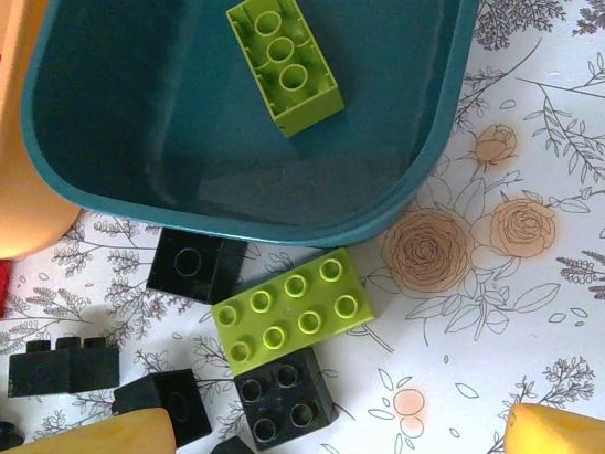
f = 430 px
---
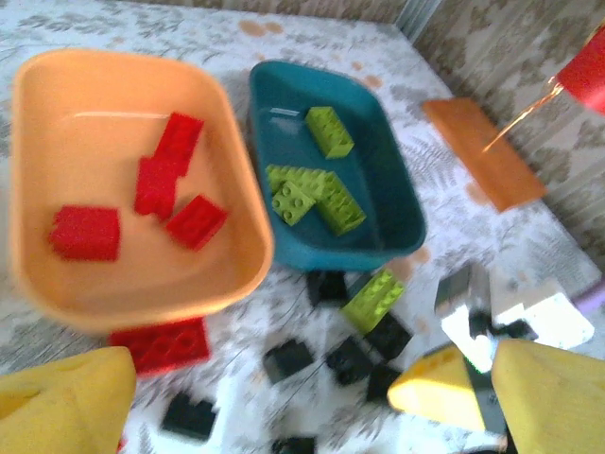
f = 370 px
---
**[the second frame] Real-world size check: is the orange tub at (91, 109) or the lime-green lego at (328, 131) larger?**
the orange tub

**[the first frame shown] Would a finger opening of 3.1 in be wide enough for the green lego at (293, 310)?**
yes

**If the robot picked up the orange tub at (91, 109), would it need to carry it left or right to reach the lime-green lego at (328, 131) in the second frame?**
right

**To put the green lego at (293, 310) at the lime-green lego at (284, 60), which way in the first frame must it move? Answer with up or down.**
up

